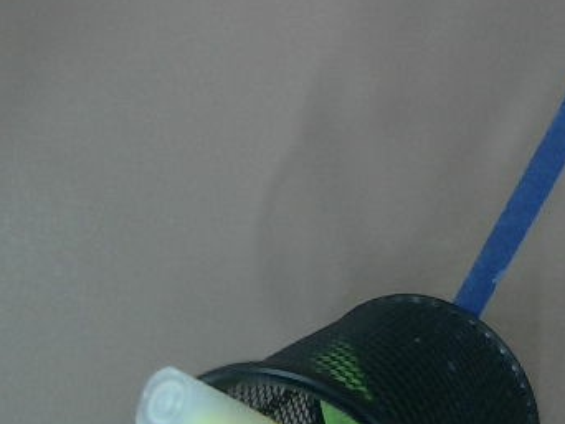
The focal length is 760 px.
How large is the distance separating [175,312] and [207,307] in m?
0.015

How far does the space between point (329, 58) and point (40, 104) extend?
0.461ft

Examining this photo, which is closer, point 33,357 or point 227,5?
point 227,5

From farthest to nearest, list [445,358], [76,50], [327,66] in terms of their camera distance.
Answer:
[76,50]
[327,66]
[445,358]

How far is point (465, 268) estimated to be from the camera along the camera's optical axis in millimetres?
251

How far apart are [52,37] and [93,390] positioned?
0.498ft

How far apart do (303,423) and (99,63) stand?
167 millimetres

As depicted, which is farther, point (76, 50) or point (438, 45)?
point (76, 50)

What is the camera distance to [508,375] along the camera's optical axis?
0.779 feet

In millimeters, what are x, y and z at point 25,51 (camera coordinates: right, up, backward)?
(-112, 70, -339)

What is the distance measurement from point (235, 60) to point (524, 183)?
0.117 metres

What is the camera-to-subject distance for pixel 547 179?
0.768 ft

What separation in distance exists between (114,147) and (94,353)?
0.290ft

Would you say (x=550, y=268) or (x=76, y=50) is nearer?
(x=550, y=268)

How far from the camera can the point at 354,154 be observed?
266 mm

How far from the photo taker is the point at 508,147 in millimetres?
239

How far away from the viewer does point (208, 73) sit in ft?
0.960

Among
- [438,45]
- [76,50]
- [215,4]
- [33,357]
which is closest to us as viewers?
[438,45]

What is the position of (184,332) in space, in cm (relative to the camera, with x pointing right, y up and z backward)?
(-3.8, -4.7, -31.1)

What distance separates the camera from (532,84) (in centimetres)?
23.3

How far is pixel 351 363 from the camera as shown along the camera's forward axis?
20.1 centimetres

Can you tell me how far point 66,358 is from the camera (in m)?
0.344

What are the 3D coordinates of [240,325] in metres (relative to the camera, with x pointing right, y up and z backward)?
(-0.016, -0.043, -0.297)
